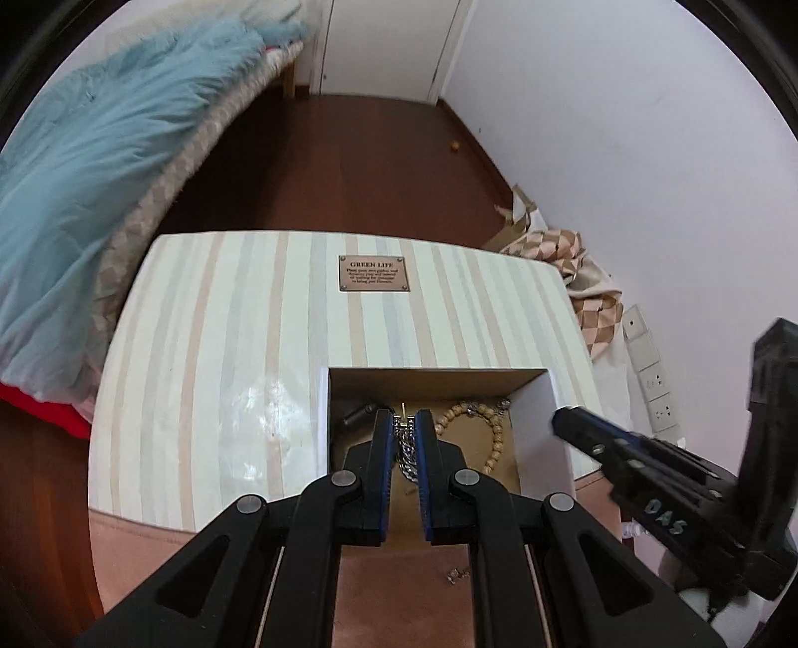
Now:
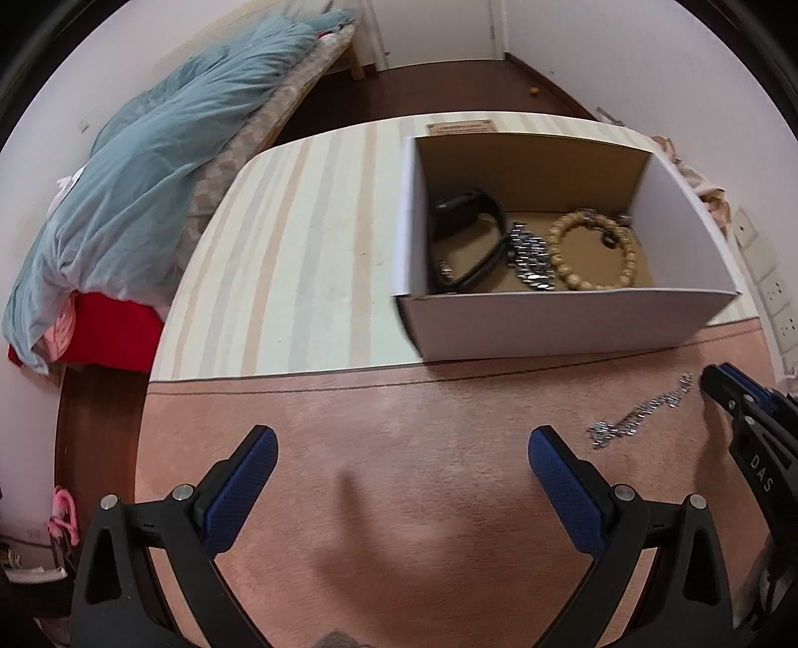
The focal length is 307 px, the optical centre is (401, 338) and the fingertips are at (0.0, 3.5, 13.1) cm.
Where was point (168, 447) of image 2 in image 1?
[128, 571]
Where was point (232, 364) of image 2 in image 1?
[172, 515]
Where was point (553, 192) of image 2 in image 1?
[445, 386]
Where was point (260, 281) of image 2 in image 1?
[181, 430]
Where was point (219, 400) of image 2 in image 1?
[170, 547]
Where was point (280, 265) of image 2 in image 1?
[197, 420]
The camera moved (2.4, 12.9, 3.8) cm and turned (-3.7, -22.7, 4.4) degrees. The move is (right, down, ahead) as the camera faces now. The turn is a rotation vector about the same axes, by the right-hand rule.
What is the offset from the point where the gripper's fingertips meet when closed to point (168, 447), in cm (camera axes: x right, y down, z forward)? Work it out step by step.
In image 1: (128, 571)
Lens distortion: too large to triangulate
Depth by eye ≈ 17.9 cm
Right of the camera ≈ -18.4 cm
Down from the camera ≈ 8.7 cm
Offset = (right, down, depth) - fingertips = (-18.4, 8.7, 17.9) - (0.0, 3.5, 13.1) = (-18.4, 5.2, 4.8) cm
If I closed now, would that point be between the fingertips? no
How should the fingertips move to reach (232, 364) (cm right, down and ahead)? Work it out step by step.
In image 1: (172, 515)
Lens distortion: too large to triangulate
Depth by eye ≈ 19.9 cm
Right of the camera ≈ -12.3 cm
Down from the camera ≈ 1.9 cm
Offset = (right, down, depth) - fingertips = (-12.3, 1.9, 19.9) - (0.0, 3.5, 13.1) = (-12.3, -1.6, 6.8) cm
If I closed now, would that point be between the fingertips? no
